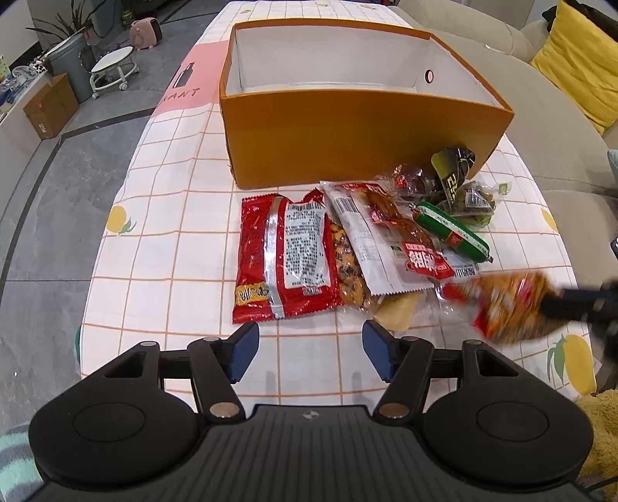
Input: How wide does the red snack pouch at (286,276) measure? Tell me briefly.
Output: Something like 8.0 cm.
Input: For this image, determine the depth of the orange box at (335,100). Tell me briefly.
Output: Roughly 20.5 cm.
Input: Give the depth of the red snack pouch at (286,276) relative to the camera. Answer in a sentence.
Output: It's 21.7 cm away.
